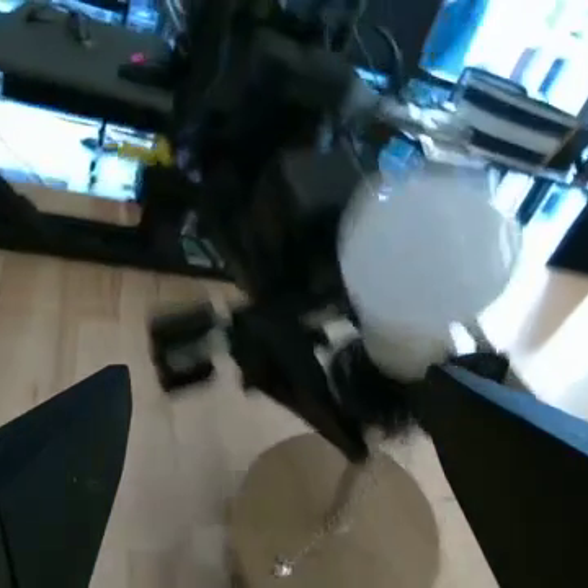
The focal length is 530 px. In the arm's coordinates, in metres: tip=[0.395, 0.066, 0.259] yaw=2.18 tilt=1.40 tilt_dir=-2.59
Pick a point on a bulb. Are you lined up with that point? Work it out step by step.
Bulb: pixel (427, 239)
Going straight down, the gripper lands: below the picture
Offset right in the picture ~ 0.049 m
Offset up in the picture ~ 0.068 m
Picture right, in the arm's axes = (cos(yaw), sin(yaw)) = (cos(2.18), sin(2.18)) = (-0.572, 0.820)
Picture up, in the arm's axes = (-sin(yaw), cos(yaw)) = (-0.820, -0.572)
Move = offset right * picture right + offset up * picture up = 0.049 * (-0.572, 0.820) + 0.068 * (-0.820, -0.572) = (-0.084, 0.001) m
Goal = tip + move = (0.395, 0.066) + (-0.084, 0.001) = (0.311, 0.067) m
Length of the move = sqrt((-0.084)**2 + 0.001**2) = 0.084 m
Lined up (within 0.02 m)? 0.084 >= 0.02, so no
